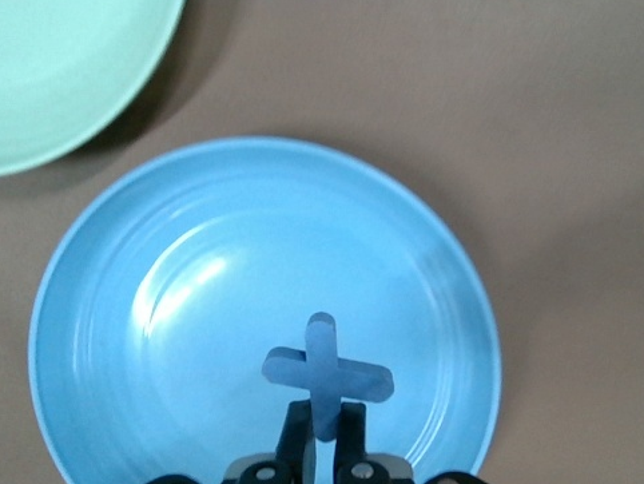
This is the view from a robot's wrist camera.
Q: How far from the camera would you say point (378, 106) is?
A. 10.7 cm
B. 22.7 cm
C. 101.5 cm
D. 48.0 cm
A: B
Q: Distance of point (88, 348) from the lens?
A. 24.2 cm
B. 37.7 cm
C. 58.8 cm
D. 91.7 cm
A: A
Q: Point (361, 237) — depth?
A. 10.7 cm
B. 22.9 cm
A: B
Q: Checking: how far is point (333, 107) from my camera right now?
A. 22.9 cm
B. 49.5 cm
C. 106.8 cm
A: A
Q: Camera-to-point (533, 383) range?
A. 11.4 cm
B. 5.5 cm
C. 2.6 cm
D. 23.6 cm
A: D
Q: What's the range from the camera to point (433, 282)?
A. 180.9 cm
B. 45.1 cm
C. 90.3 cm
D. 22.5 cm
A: D
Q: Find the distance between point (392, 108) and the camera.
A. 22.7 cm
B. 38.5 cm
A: A
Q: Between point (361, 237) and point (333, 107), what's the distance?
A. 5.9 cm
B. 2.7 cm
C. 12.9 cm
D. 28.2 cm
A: A
